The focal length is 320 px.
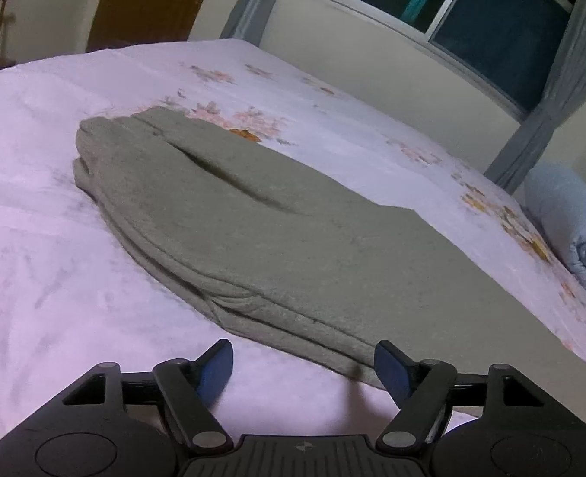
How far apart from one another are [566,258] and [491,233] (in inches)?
23.22

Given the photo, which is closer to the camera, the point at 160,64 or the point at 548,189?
the point at 160,64

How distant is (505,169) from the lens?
5.141ft

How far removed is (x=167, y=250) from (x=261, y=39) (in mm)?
1758

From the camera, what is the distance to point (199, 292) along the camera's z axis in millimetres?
173

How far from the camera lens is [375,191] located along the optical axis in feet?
1.464

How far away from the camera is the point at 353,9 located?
4.606ft

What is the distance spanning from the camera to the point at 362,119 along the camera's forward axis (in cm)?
84.0

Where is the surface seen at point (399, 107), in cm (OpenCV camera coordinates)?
(57.0, -73.1, 160.9)

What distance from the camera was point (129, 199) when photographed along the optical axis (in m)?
0.183

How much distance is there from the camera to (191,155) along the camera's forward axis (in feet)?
0.823

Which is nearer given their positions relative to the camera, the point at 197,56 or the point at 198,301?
the point at 198,301

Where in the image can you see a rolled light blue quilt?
(585, 238)

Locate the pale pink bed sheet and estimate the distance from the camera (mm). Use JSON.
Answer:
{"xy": [46, 228], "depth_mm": 168}

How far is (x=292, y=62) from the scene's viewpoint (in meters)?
1.582

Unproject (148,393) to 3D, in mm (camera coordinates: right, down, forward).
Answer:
(-44, 45, 82)

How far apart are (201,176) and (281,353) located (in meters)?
0.140

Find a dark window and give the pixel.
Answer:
(498, 16)

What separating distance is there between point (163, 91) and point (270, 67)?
2.100 feet

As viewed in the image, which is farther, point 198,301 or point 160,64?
point 160,64
